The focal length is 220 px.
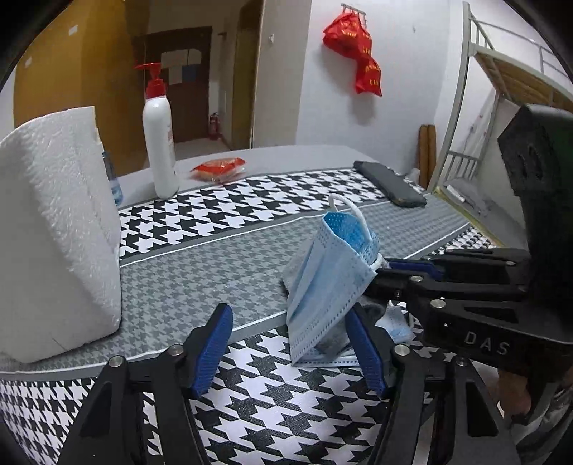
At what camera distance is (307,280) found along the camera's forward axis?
0.134 meters

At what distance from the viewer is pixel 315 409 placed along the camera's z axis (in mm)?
112

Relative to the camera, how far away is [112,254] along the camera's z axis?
0.160 m

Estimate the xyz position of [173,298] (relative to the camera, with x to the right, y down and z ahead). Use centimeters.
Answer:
(-9.7, 4.1, 16.4)

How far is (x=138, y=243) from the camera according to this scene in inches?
8.20

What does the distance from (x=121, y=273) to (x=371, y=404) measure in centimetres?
24.4

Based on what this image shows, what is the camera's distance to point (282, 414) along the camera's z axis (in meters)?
0.108

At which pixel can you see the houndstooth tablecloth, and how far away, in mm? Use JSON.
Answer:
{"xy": [250, 222], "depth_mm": 250}

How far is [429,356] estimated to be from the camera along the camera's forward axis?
138 mm

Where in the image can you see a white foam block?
(53, 233)

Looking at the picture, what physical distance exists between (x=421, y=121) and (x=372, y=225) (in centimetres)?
213.0

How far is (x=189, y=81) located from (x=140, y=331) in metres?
3.848

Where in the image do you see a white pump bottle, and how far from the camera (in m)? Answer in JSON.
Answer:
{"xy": [159, 142], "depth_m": 0.224}

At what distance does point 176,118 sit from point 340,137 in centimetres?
291.4

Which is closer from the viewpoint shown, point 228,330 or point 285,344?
point 228,330

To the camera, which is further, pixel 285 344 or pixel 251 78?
pixel 251 78

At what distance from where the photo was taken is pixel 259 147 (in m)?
1.829

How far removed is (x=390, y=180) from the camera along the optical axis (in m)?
0.367

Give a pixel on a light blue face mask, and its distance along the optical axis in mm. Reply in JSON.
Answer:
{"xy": [330, 286], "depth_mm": 117}

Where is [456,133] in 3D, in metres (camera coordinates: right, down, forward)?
(1.658, -1.139, 1.478)

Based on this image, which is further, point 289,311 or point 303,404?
point 289,311
